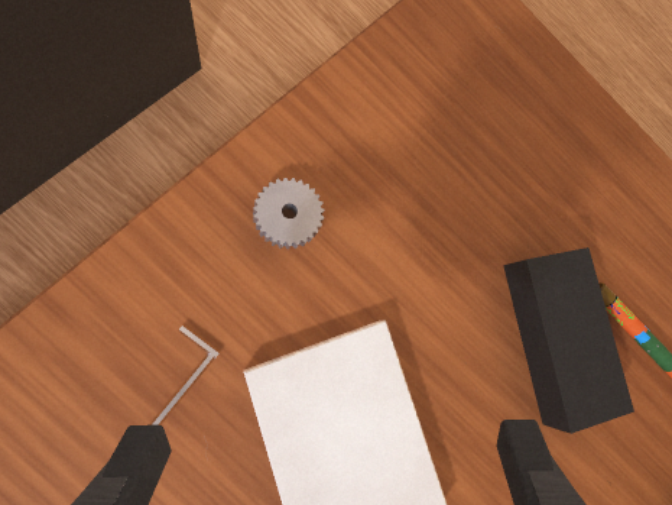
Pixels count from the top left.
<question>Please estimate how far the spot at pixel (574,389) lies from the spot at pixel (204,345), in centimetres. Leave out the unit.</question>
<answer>19.6</answer>
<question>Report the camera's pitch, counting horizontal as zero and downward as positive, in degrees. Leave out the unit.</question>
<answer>75</answer>
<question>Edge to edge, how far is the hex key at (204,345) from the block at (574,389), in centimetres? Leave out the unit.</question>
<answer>16.9</answer>
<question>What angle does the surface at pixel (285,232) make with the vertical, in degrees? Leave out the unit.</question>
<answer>89</answer>
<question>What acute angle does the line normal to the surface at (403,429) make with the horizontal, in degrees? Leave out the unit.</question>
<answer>90</answer>
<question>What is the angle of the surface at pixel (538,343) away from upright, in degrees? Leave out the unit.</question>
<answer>0</answer>
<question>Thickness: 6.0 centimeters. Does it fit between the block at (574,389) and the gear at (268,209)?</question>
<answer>Yep</answer>
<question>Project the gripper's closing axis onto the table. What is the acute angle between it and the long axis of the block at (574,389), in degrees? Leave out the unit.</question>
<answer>79</answer>
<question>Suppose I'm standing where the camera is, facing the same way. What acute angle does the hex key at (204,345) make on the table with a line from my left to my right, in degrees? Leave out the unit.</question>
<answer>53</answer>
